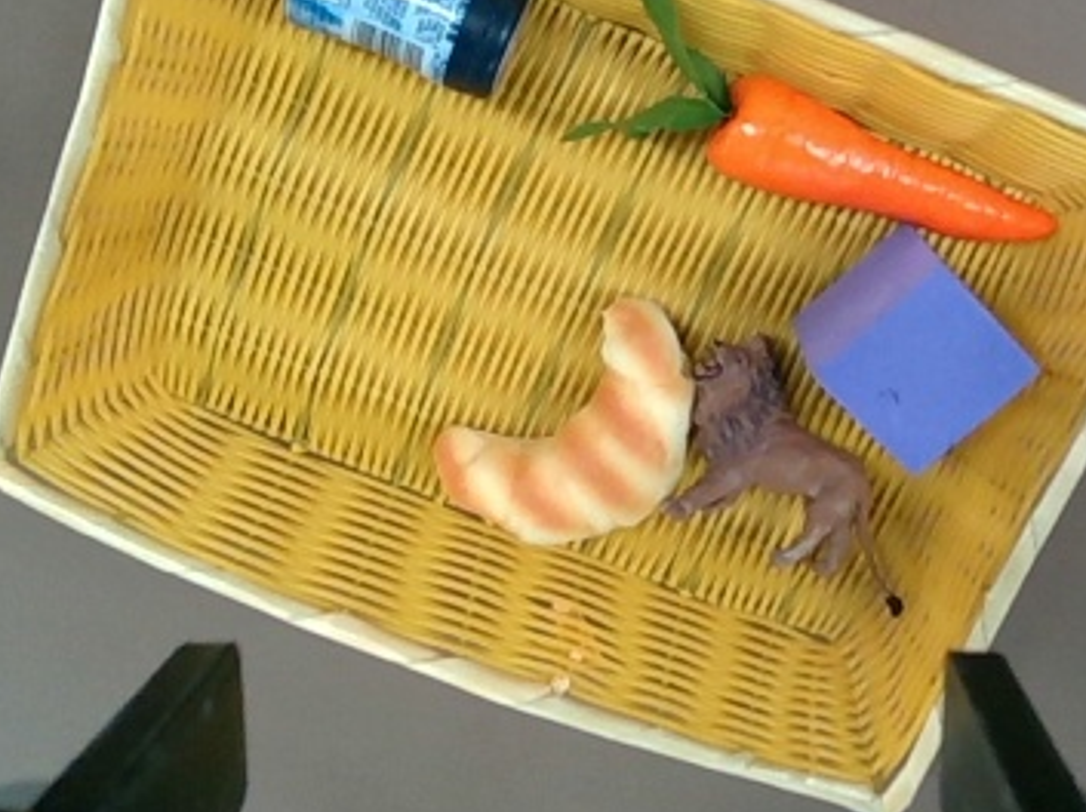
Prompt: To describe the purple block at <912, 355> compared to the yellow basket at <318, 256> in real life, which word is inaccurate, smaller or bigger?
Response: Bigger.

Prompt: If every pixel's x is replaced by image width minus x, does the toy carrot then sit to the left or right of the croissant?
Response: Left.

Prompt: Shove the croissant toward the brown figurine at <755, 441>: does it go left or right in this picture?
Response: Right.

Prompt: Sorting the image centre and the brown figurine by x ascending, which comes first, the centre or the object?
Response: The centre.

Prompt: If the photo is rotated 90 degrees clockwise, which ends up farther right: the toy carrot or the brown figurine?
Response: The toy carrot.

Prompt: To drag a selection box from the center of the purple block at <912, 355> to the center of the toy carrot in top-origin pixel coordinates, would the y displacement be negative or positive?
Response: Negative.

